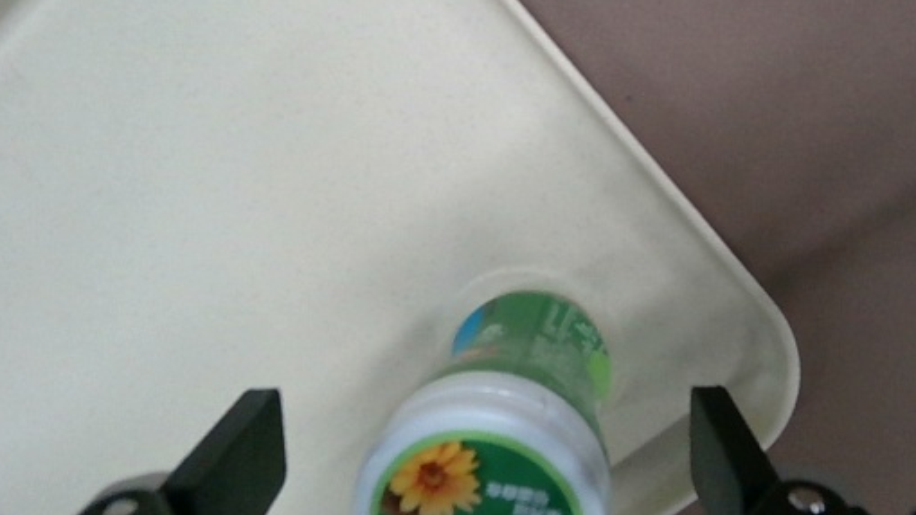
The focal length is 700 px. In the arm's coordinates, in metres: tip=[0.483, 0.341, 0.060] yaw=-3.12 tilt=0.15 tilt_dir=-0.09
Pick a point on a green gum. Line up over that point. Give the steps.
Green gum: at (488, 497)
Where the gripper would land: (493, 394)
Gap right in the image ~ 0.002 m
Gap up in the image ~ -0.015 m
Image right, in the arm's axes = (cos(yaw), sin(yaw)) = (cos(-3.12), sin(-3.12)) = (-1.000, -0.022)
Image up, in the arm's axes = (-sin(yaw), cos(yaw)) = (0.022, -1.000)
Move = gap right * image right + gap up * image up = 0.002 * (-1.000, -0.022) + (-0.015) * (0.022, -1.000) = (-0.002, 0.015) m
Goal = tip + move = (0.483, 0.341) + (-0.002, 0.015) = (0.481, 0.356) m
Distance to move = sqrt((-0.002)**2 + 0.015**2) = 0.015 m
Lined up to begin with (within 0.02 m)? 0.015 < 0.02, so yes
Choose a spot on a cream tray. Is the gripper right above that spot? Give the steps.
Cream tray: at (278, 119)
Where the gripper would land: (493, 394)
Gap right in the image ~ -0.085 m
Gap up in the image ~ 0.059 m
Image right, in the arm's axes = (cos(yaw), sin(yaw)) = (cos(-3.12), sin(-3.12)) = (-1.000, -0.022)
Image up, in the arm's axes = (-sin(yaw), cos(yaw)) = (0.022, -1.000)
Move = gap right * image right + gap up * image up = -0.085 * (-1.000, -0.022) + 0.059 * (0.022, -1.000) = (0.086, -0.057) m
Goal = tip + move = (0.483, 0.341) + (0.086, -0.057) = (0.569, 0.284) m
Distance to move = sqrt(0.086**2 + (-0.057)**2) = 0.103 m
Lined up (within 0.02 m)? 0.103 >= 0.02, so no
